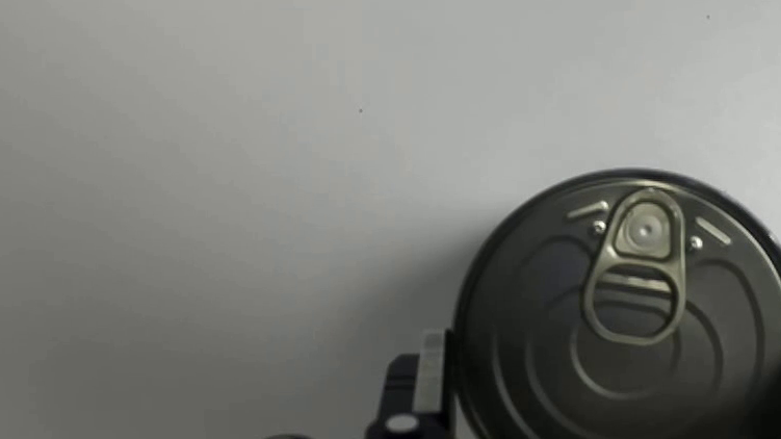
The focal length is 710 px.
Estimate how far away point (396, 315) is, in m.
0.272
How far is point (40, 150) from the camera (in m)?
0.277
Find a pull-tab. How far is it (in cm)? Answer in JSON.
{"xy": [641, 252], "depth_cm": 14.6}
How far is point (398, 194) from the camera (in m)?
0.269
